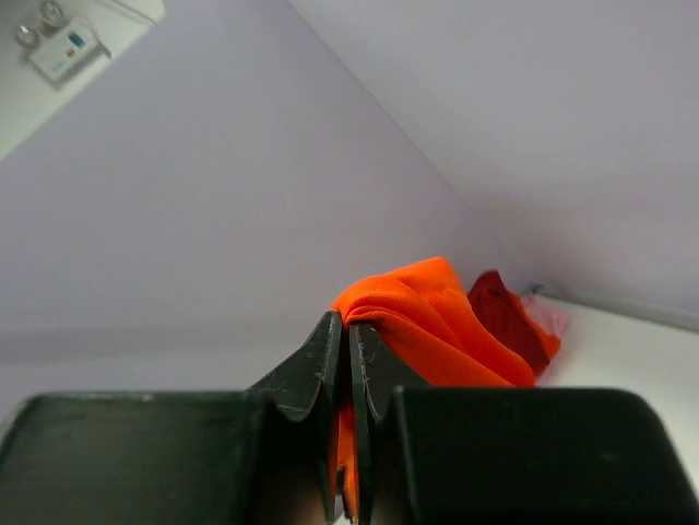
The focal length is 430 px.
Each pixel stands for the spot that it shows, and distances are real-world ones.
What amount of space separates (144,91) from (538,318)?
2.839 feet

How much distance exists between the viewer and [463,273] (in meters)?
0.97

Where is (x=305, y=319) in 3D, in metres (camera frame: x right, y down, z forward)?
(-0.082, 0.120, 0.877)

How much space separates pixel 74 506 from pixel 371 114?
2.963 feet

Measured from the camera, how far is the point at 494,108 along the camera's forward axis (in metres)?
0.65

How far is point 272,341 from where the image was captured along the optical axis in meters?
0.86

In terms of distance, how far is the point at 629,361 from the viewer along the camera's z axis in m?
0.69

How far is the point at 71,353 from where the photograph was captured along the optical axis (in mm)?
761

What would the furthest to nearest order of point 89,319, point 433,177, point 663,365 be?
point 433,177 → point 89,319 → point 663,365

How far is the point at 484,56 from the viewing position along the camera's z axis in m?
0.58

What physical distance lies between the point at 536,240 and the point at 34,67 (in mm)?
2106

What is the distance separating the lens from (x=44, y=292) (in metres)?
0.74

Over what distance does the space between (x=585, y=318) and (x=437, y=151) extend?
1.425 feet

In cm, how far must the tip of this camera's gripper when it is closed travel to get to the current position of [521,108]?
57.0

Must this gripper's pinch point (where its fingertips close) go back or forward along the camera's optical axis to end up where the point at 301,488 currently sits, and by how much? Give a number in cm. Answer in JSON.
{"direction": "back", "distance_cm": 9.2}

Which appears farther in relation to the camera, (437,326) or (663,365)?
(663,365)

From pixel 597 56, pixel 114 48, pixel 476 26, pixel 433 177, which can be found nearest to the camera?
pixel 597 56

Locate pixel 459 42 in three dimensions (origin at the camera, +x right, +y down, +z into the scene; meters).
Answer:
(0.157, -0.302, 0.591)

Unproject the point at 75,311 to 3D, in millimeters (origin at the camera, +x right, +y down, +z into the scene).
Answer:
(-479, 89, 756)

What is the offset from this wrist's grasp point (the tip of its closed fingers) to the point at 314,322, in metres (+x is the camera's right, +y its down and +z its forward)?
(-0.065, 0.105, 0.733)

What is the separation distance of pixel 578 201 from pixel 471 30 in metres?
0.31

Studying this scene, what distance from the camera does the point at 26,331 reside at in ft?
2.42

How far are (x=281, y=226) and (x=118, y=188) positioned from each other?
296mm

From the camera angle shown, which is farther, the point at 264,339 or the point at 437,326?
the point at 264,339

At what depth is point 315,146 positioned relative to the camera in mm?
847

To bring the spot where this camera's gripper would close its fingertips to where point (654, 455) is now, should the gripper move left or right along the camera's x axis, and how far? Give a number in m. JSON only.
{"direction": "right", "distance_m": 0.022}
